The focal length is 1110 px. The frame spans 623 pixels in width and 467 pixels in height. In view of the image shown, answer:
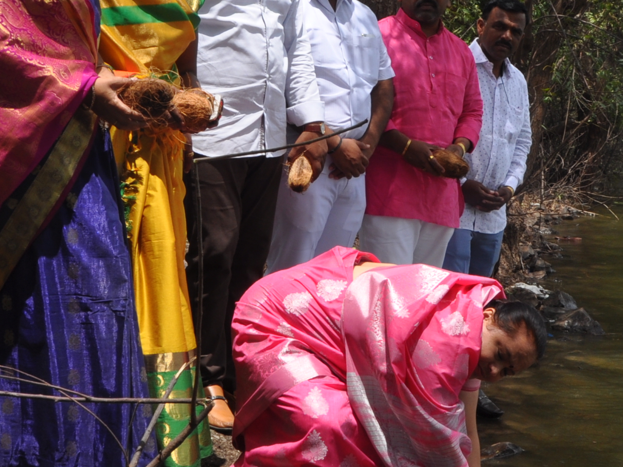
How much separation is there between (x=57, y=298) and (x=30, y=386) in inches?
9.9

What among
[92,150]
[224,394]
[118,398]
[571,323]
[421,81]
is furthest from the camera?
[571,323]

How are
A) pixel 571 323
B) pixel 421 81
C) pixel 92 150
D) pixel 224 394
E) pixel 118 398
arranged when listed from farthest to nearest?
pixel 571 323, pixel 421 81, pixel 224 394, pixel 92 150, pixel 118 398

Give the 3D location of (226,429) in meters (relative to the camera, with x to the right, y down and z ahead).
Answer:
(-0.33, 0.74, 4.29)

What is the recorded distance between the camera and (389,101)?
527 centimetres

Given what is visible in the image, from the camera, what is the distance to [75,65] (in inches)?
119

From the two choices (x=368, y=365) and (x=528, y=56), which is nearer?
(x=368, y=365)

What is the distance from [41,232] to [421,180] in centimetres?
274

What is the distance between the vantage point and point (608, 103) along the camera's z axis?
11.8 meters

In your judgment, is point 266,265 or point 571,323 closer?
point 266,265

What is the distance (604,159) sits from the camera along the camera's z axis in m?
18.7

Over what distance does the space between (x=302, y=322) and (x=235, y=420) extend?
0.46m

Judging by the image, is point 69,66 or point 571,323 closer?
point 69,66

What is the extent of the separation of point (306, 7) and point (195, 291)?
1301mm

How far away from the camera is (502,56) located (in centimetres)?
618

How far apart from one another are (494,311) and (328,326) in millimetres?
596

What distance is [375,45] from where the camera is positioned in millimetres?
5165

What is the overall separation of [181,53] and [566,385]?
154 inches

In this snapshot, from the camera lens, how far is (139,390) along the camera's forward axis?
3.17m

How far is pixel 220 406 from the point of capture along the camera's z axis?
4.34 m

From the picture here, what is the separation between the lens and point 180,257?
3.55 metres

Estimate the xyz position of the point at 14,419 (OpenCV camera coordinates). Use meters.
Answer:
(-0.80, 0.50, 3.04)

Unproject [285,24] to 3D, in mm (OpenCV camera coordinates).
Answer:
(-105, -860, 4527)
